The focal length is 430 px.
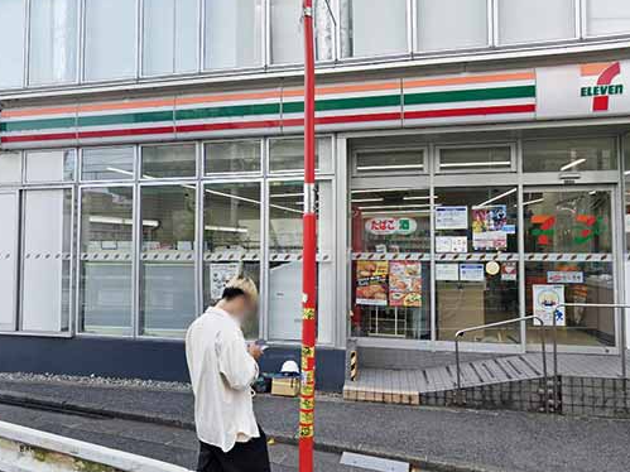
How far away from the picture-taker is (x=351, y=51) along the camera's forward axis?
261 inches

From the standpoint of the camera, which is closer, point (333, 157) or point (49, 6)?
point (333, 157)

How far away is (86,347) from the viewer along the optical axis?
7299 millimetres

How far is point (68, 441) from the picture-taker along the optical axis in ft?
8.95

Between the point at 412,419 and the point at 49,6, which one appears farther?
the point at 49,6

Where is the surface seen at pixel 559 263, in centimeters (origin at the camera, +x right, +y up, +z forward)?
(387, -43, 670)

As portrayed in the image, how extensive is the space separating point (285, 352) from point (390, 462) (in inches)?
103

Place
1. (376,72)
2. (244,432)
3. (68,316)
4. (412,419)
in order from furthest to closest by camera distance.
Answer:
(68,316), (376,72), (412,419), (244,432)

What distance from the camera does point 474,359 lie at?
671cm

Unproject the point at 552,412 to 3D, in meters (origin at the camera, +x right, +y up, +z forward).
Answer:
(3.05, -2.26, 5.43)

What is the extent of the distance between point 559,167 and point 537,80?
1.58m

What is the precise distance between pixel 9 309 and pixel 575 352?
9409mm

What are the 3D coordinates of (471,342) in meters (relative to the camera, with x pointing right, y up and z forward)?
(2.53, -1.72, 6.87)

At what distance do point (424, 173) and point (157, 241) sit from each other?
4670mm

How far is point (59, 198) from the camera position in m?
7.64

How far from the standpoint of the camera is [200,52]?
280 inches

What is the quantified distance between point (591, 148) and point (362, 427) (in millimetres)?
5479

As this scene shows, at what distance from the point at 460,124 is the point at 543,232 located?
2.27 m

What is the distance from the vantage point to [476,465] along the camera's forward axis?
4.17m

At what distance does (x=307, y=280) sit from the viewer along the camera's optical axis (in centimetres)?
324

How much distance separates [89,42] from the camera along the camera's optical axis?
7681 mm

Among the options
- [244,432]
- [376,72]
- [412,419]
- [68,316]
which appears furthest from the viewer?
[68,316]

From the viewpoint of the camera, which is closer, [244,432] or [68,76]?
[244,432]
